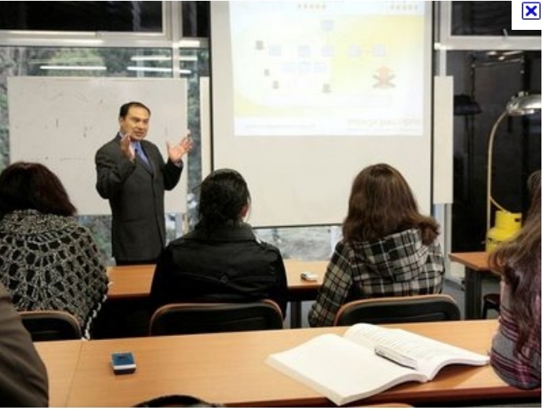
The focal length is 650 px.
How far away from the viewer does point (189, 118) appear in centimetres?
506

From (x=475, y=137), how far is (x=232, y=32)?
2.41 meters

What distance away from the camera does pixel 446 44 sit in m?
5.40

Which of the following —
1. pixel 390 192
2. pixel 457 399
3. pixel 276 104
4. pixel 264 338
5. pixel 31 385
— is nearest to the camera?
pixel 31 385

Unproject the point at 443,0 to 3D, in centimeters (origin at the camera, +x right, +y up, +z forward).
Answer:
(139, 165, 528)

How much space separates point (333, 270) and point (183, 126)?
271cm

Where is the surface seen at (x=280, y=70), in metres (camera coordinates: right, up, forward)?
(0.07, 1.01, 4.90)

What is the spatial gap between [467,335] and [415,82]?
3.31 meters

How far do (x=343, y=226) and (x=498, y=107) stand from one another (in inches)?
152

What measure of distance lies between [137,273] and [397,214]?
148 cm

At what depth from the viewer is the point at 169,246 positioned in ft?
7.95

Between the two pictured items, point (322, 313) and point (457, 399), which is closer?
point (457, 399)

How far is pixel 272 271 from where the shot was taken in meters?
2.46

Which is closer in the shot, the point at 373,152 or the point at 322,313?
the point at 322,313

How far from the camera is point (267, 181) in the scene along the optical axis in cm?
502

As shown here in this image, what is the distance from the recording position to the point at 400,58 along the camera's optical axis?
503cm

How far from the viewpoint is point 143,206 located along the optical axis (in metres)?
4.03

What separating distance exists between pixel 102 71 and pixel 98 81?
0.91 ft

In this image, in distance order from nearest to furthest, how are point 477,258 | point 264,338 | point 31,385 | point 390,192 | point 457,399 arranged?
point 31,385
point 457,399
point 264,338
point 390,192
point 477,258

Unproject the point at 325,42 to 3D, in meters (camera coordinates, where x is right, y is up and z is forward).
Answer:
(0.41, 1.23, 4.93)

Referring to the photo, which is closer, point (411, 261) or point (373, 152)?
point (411, 261)

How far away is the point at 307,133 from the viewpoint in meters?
5.00

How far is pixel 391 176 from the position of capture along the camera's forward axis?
8.21 feet
